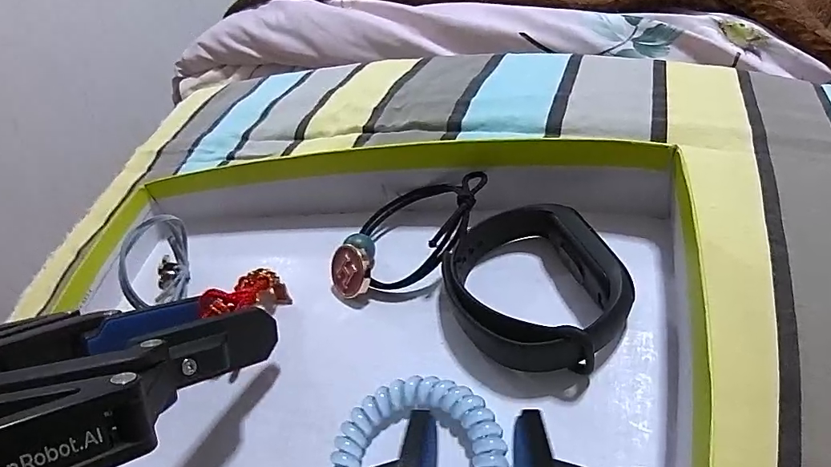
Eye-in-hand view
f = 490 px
Q1. Please check if the black wristband at pixel (x=512, y=341)'s width goes beyond 0.027 metres. (yes/no)
A1. Yes.

Q2. How far is the black wristband at pixel (x=512, y=341) from me, looking through this camera in meters?
A2. 0.142 metres.

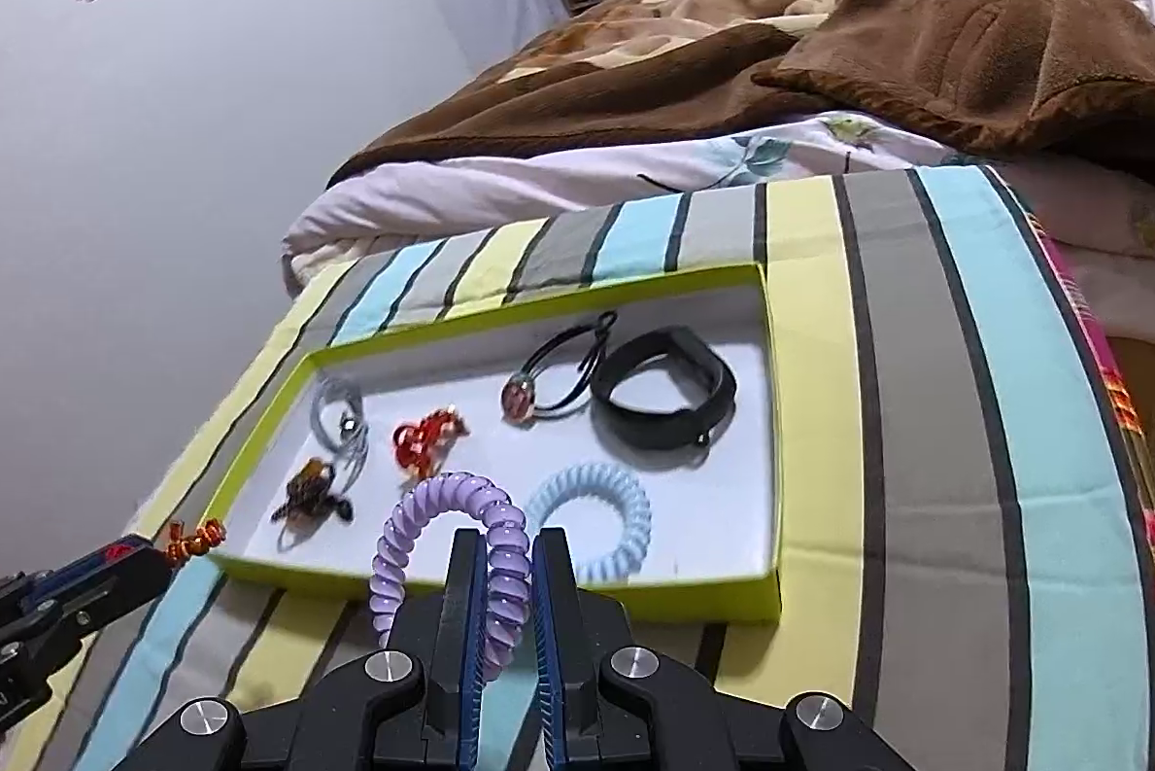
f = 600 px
Q3. How far is the black wristband at pixel (x=655, y=432) from me, looking through this camera in meters?
A3. 0.226 metres.

